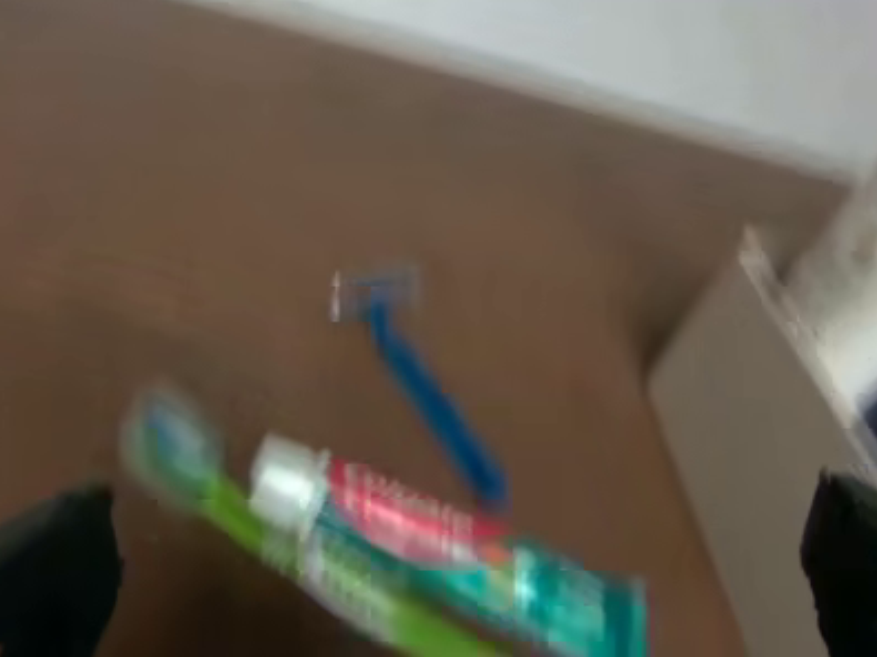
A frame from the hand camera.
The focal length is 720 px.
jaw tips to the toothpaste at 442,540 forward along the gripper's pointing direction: 108 mm
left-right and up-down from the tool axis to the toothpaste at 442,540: left 1 mm, then down 122 mm
